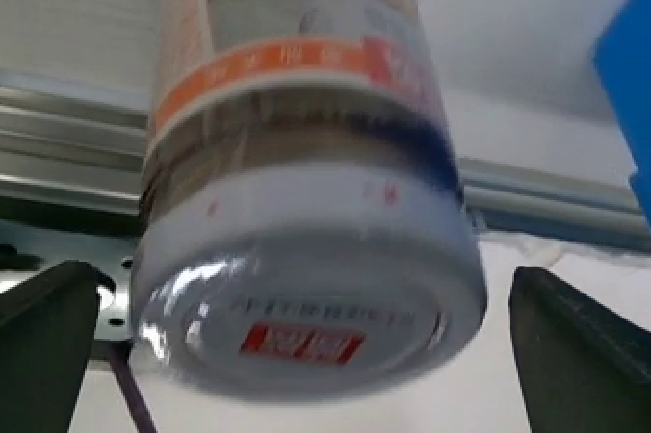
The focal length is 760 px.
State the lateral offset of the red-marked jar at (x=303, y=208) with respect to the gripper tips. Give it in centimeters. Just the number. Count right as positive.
0.2
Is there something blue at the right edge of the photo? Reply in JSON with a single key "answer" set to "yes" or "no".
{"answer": "yes"}
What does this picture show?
A clear container with a white lid and an orange and red label sits between two dark gripper fingers, with metal rails and a pale surface behind it.
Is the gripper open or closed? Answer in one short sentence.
The gripper is open.
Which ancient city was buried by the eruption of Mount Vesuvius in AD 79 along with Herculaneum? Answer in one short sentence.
Pompeii was buried by that eruption.
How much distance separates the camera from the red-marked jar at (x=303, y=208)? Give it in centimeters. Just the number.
11.0
